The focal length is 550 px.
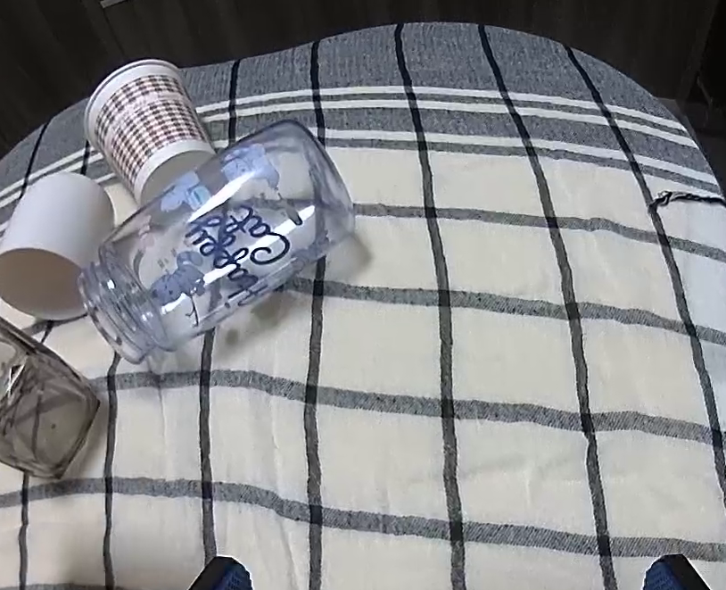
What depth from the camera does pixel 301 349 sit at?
25.8 centimetres

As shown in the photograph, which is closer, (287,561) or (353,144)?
(287,561)

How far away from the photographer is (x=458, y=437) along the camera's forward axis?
0.22 metres

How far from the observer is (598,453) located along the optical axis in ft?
0.67

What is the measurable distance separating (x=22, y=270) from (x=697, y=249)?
0.36 m

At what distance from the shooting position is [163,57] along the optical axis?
921 millimetres

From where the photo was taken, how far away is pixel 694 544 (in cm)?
17.4

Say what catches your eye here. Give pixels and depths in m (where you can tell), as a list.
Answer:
- cloth (484, 426): 0.221 m
- white paper cup (52, 247): 0.254 m
- patterned paper cup (150, 122): 0.291 m
- clear printed jar (221, 238)
- square clear glass (7, 394)

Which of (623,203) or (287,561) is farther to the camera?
(623,203)

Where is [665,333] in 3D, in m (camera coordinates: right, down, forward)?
(0.140, 0.013, 0.229)

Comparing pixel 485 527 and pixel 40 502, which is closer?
pixel 485 527

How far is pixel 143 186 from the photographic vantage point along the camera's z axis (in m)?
0.28

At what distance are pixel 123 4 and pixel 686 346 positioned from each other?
0.99 meters

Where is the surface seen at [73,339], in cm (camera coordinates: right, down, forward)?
(-17.1, 1.7, 29.2)

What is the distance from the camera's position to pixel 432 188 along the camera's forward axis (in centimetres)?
29.9

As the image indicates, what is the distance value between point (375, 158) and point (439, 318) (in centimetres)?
11.6

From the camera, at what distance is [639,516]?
18.7 centimetres

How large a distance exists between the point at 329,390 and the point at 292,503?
2.10 inches
